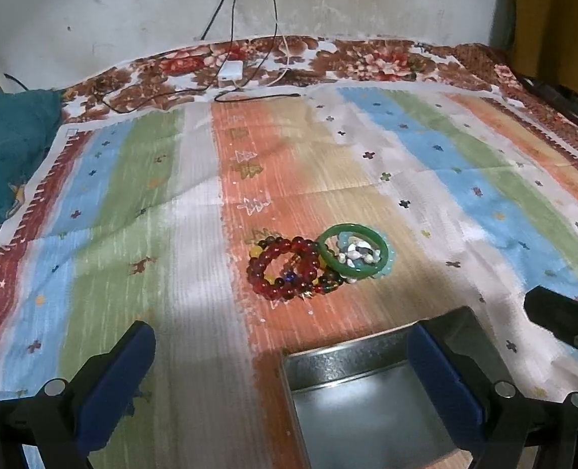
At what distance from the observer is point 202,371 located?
0.739ft

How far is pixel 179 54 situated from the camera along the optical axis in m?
0.839

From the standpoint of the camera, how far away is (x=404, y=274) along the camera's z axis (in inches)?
11.93

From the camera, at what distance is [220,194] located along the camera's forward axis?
0.395 metres

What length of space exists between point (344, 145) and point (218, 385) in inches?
16.14

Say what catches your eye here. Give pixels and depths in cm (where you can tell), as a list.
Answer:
- white charger [233,68]: 80.1 cm
- red bead bracelet [284,265]
- green bangle [354,250]

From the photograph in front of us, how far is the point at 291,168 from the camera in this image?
444mm

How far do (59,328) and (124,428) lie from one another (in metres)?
0.141

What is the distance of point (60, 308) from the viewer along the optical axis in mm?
263

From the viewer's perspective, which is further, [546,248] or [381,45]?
[381,45]

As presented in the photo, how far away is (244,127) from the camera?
545 mm

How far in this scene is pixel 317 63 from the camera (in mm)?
823

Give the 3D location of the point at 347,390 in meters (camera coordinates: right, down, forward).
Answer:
(0.046, 0.120, 0.214)

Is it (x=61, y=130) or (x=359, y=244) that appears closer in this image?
(x=359, y=244)

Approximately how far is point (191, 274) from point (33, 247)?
0.852ft

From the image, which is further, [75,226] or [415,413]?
[75,226]

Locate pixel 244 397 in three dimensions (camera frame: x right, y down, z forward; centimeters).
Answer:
(-3.4, 12.5, 21.2)

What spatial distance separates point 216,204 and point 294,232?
11.1 centimetres
